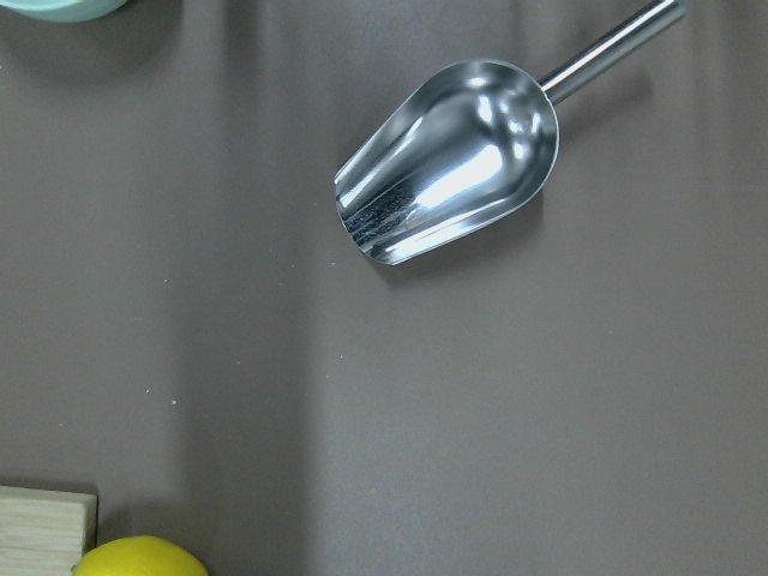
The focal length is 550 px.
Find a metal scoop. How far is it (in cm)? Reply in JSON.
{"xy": [465, 153], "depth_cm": 35.1}
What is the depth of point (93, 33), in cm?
38.2
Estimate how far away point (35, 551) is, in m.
0.36
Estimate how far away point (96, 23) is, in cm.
38.2
